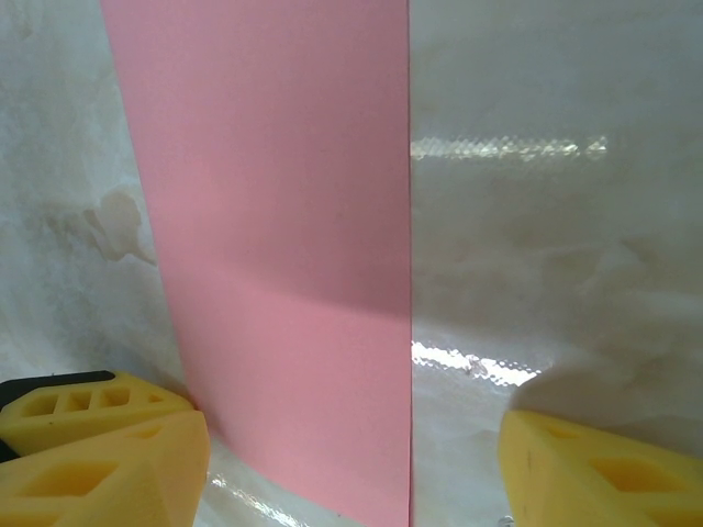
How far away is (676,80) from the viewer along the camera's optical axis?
0.205 feet

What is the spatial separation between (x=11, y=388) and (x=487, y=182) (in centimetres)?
17.8

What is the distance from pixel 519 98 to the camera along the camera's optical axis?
0.244 feet

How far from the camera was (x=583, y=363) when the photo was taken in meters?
0.081

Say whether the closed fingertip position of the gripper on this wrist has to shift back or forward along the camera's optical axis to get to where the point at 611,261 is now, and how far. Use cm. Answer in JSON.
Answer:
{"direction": "back", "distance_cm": 2.0}

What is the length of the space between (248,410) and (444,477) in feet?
0.229

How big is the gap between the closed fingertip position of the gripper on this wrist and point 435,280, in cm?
3.7

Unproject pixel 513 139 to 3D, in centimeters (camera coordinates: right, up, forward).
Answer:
(2.9, 2.3, 7.7)

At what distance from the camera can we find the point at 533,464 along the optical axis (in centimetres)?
7.7

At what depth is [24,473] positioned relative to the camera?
6.5 centimetres

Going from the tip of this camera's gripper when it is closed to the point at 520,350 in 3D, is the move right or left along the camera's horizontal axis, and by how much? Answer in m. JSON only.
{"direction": "right", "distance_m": 0.033}

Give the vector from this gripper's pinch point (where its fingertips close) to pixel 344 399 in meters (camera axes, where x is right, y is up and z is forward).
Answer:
(-0.003, -0.001, 0.026)

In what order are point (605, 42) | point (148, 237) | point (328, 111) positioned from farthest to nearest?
point (148, 237), point (328, 111), point (605, 42)

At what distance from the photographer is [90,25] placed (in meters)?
0.133

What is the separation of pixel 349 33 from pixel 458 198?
0.132ft

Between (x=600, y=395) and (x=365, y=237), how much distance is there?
57 millimetres

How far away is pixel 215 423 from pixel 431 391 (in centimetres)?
9.5

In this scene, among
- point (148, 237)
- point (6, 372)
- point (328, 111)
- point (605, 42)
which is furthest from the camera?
point (6, 372)

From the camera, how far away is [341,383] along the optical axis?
4.65 inches

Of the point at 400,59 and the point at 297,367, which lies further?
the point at 297,367

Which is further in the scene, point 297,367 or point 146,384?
point 146,384

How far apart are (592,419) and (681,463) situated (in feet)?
0.057

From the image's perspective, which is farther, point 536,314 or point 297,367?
point 297,367

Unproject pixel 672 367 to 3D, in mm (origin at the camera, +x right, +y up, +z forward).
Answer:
(55, -17, 73)

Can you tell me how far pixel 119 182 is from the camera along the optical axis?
150 mm

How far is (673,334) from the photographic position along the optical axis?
7.2cm

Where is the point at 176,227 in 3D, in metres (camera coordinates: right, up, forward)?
(-0.056, 0.013, 0.138)
